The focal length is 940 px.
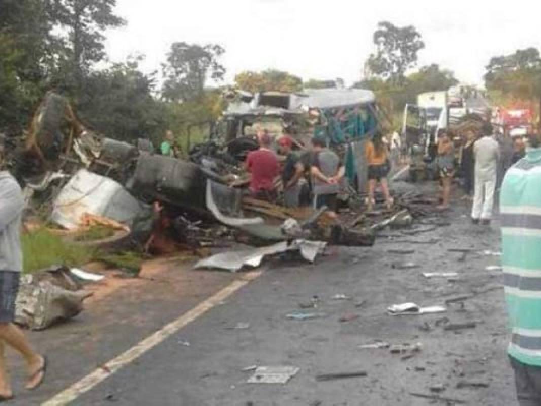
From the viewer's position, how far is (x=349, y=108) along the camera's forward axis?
880 inches

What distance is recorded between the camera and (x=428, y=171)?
29.8 m

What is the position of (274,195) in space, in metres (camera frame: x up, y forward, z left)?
(0.12, 15.34, -0.07)

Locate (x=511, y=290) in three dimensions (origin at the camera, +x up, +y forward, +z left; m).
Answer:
(-0.31, 3.37, -0.87)

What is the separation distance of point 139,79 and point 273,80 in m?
22.3

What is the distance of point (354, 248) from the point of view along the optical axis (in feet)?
46.7

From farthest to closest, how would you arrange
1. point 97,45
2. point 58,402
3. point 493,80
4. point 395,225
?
point 493,80
point 97,45
point 395,225
point 58,402

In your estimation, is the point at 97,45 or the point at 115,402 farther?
the point at 97,45

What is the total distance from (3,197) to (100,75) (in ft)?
78.3

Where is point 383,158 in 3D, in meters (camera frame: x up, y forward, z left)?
(0.94, 20.12, -2.43)

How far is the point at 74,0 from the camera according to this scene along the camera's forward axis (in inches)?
1189

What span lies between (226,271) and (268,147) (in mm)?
4179

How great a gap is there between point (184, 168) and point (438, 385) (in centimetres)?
715

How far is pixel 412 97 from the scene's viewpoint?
211 ft

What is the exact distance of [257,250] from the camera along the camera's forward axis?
42.8 ft

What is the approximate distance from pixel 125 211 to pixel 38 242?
2.03 metres

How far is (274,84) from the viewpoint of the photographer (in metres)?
49.2

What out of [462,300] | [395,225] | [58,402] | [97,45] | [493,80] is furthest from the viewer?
[493,80]

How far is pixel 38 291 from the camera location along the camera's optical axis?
8668mm

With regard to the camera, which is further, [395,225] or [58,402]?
[395,225]

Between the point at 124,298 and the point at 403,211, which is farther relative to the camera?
the point at 403,211

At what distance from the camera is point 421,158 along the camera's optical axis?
102ft

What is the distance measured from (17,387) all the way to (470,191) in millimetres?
18168
